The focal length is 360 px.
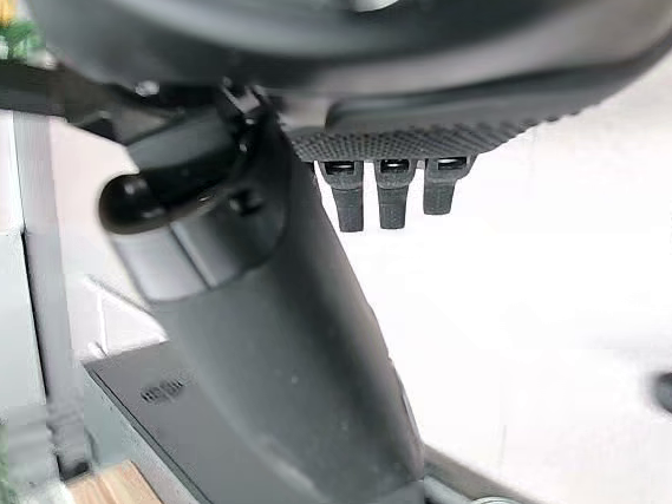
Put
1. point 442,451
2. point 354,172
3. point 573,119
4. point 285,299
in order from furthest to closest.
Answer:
point 442,451 → point 573,119 → point 354,172 → point 285,299

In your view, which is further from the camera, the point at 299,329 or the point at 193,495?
the point at 193,495

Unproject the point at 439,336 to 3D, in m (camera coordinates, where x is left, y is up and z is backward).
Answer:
(-0.224, -0.183, -0.754)

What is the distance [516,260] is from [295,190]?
0.654 m

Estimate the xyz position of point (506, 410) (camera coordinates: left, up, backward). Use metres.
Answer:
(-0.332, -0.309, -0.673)

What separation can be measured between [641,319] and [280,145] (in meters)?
0.668

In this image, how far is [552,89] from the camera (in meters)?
0.052

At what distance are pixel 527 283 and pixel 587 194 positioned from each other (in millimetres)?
172

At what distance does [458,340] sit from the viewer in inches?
28.51

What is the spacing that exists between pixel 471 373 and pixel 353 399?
0.728 meters

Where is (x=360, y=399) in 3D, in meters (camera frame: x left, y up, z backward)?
(-0.005, -0.032, -0.077)

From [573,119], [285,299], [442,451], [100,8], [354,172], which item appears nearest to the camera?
[100,8]

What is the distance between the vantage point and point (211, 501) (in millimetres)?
678

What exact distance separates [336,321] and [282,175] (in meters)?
0.030

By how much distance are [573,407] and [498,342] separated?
0.508 ft

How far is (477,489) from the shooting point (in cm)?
68.5

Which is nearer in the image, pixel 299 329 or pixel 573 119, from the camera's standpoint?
pixel 299 329

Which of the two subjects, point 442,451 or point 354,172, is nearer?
point 354,172

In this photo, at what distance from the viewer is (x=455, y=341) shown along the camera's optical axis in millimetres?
730

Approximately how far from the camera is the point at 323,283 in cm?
6.8

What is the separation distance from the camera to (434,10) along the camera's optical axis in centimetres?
4.3

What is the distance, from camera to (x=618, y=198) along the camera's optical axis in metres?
0.523

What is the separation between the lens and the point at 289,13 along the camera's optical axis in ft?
0.139
